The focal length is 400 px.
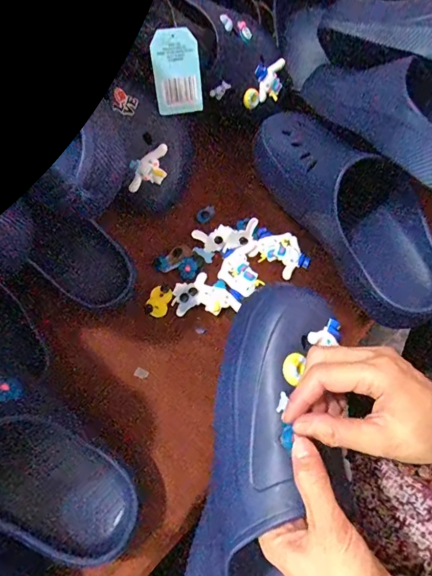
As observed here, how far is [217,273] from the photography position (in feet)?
1.548

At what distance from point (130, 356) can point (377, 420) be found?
0.832 feet

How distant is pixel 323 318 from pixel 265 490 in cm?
14.3

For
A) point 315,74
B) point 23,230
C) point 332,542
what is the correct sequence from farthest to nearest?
point 315,74 → point 23,230 → point 332,542

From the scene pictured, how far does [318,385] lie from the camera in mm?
269

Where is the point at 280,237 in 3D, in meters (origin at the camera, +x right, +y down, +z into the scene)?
(0.078, -0.061, 0.482)

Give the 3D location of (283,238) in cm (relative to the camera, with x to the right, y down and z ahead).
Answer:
(8.2, -6.0, 48.2)

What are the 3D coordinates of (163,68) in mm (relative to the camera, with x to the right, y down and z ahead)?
(-57, -236, 429)

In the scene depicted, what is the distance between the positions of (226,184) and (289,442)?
36.9cm

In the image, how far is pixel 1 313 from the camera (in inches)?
14.78

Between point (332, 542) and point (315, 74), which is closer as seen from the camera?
point (332, 542)

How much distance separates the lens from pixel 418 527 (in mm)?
389

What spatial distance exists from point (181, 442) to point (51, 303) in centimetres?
19.2

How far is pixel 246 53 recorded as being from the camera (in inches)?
20.18

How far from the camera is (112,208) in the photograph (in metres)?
0.451

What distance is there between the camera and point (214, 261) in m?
0.478

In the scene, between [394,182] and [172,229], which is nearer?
[394,182]

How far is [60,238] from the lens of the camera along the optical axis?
0.417 m

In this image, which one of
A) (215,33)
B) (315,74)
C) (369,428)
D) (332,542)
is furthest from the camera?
(315,74)

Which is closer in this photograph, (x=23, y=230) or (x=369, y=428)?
(x=369, y=428)

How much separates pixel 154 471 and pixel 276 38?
23.49 inches

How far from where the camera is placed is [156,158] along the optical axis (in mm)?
450

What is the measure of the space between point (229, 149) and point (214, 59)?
10.8 cm
